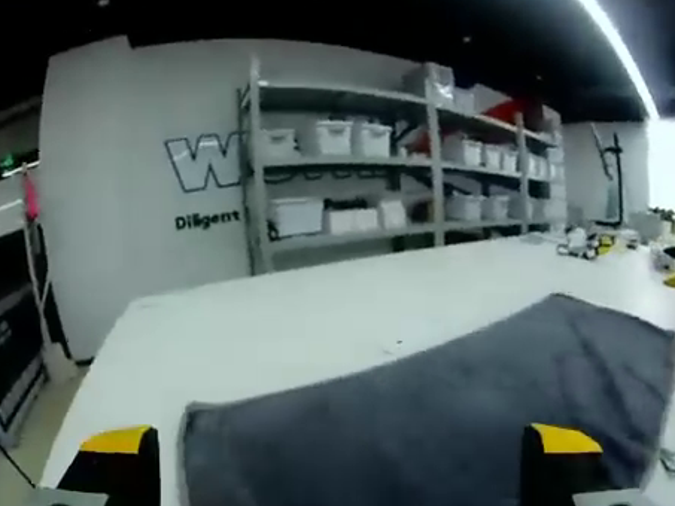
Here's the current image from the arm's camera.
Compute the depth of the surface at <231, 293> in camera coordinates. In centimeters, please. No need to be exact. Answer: 76 cm.
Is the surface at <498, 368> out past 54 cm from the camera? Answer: nope
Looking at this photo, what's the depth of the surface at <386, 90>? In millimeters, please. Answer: I'd say 3002 mm.
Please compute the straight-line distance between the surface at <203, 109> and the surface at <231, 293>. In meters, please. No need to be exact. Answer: roughly 2.12 m
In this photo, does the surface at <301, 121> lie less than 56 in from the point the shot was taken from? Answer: nope
